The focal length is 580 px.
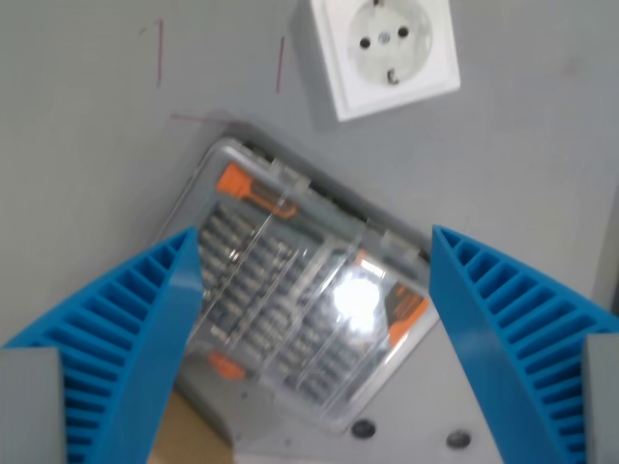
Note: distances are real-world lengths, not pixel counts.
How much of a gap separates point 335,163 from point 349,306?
3.49 inches

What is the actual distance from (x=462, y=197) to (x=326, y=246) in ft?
0.291

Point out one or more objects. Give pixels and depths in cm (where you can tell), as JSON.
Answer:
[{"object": "clear plastic bit case", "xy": [300, 309]}, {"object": "grey desk", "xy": [87, 192], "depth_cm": 35.0}]

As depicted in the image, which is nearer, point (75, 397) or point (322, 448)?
point (75, 397)

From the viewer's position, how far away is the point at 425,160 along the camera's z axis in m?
0.347

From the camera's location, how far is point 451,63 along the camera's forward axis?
279mm

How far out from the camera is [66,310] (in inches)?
4.12

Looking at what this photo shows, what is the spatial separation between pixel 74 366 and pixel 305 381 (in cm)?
29.2

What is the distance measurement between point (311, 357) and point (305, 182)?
0.115 m

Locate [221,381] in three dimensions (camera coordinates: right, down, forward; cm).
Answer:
(-6.3, 9.9, 40.4)

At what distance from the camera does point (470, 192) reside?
0.355 m

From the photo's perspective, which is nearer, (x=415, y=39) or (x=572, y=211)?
(x=415, y=39)

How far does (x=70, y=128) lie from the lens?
335mm

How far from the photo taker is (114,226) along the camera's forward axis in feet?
1.177

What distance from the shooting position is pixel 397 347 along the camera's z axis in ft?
1.208

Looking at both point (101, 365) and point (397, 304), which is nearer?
point (101, 365)

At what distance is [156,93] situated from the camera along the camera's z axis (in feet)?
1.080

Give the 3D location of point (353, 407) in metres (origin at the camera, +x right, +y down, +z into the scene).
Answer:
(0.027, 0.111, 0.386)
